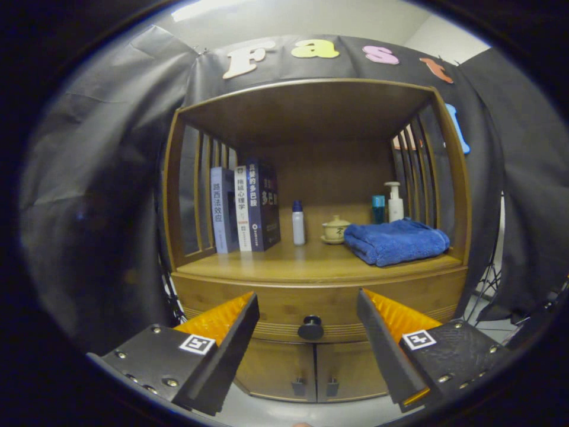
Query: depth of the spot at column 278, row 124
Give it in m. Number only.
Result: 0.453
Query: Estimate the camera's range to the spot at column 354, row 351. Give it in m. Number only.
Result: 0.239
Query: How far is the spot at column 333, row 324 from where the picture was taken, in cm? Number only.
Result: 25.0
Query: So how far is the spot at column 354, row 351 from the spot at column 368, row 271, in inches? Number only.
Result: 7.0
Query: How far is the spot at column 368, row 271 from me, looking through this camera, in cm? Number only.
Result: 26.5
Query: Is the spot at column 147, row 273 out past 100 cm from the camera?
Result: No
